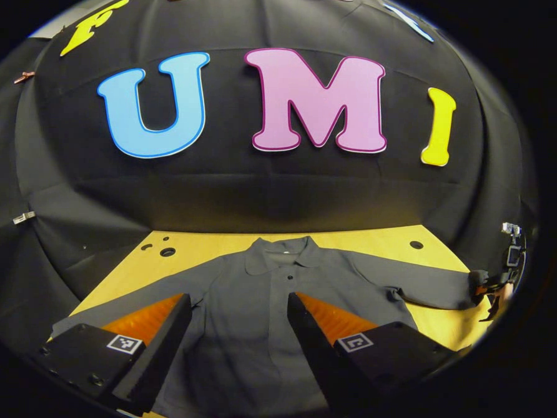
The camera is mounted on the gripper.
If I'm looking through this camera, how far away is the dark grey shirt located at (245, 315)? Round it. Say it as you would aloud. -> thirty-six centimetres
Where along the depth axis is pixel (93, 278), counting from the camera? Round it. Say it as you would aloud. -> fifty-one centimetres
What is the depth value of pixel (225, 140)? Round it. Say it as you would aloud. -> forty-five centimetres
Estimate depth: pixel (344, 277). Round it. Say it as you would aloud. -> forty-seven centimetres
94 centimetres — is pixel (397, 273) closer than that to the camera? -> yes
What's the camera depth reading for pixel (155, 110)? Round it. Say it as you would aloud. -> thirty-eight centimetres
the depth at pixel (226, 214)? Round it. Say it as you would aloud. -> sixty centimetres
